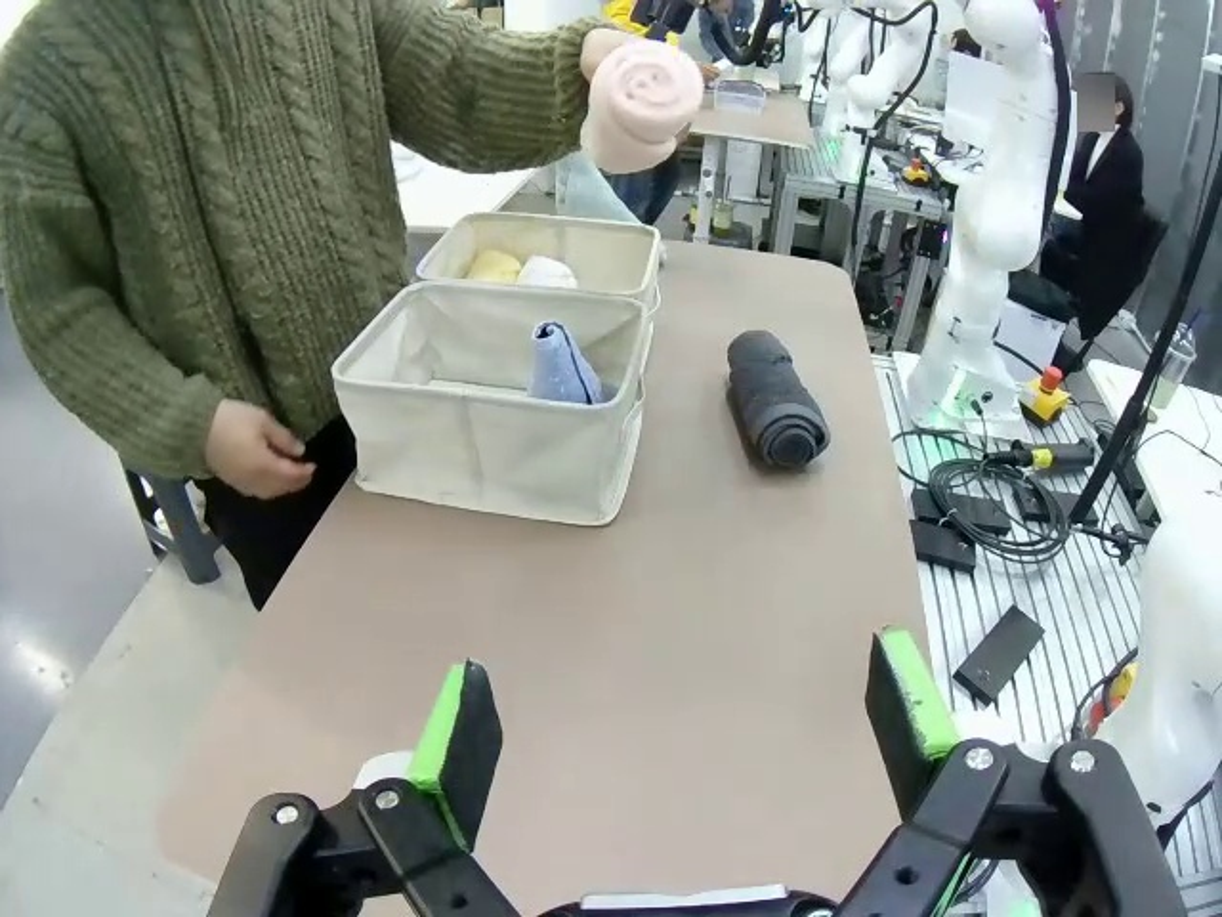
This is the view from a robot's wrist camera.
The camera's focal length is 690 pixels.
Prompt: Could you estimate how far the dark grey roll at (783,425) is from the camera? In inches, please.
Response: 27.6 inches

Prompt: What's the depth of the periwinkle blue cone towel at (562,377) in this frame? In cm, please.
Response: 59.2 centimetres

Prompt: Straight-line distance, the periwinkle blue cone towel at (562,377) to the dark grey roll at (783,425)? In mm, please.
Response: 249 millimetres

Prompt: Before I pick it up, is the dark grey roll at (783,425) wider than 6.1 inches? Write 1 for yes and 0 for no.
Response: 0

